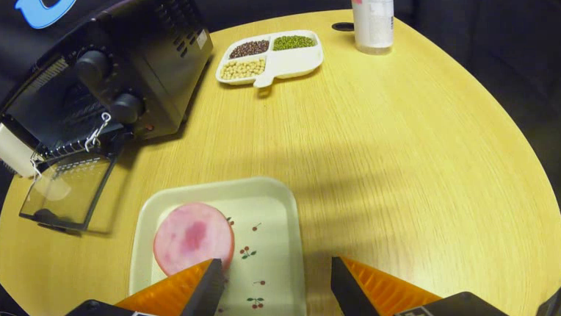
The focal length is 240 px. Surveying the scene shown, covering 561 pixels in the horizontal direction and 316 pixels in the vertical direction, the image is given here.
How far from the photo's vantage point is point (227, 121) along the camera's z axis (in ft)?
0.944

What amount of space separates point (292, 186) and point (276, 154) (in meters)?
0.044

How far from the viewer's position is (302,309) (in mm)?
140

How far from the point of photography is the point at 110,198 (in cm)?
25.3

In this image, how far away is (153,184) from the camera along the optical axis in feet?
0.824

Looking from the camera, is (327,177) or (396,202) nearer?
(396,202)

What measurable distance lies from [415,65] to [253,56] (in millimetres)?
248

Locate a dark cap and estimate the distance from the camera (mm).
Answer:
[342,26], 410 mm

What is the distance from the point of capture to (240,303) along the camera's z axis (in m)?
0.151

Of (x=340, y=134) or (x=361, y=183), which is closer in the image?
(x=361, y=183)

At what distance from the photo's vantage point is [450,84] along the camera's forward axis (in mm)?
248

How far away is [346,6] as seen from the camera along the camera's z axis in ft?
1.934

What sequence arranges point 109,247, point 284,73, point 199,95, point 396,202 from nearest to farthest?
1. point 396,202
2. point 109,247
3. point 284,73
4. point 199,95

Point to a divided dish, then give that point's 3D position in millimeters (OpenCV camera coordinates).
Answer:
(302, 63), at (31, -150, 310)

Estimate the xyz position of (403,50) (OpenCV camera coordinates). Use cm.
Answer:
(20.0, -20.2, 31.7)

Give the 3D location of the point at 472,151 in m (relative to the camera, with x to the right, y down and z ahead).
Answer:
(0.192, -0.010, 0.184)

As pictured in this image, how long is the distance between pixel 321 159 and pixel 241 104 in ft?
0.477

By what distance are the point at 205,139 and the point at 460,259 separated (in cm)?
29.4

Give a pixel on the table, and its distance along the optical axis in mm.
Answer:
(419, 172), 187 mm

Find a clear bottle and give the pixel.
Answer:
[371,3]

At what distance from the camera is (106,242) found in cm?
21.1
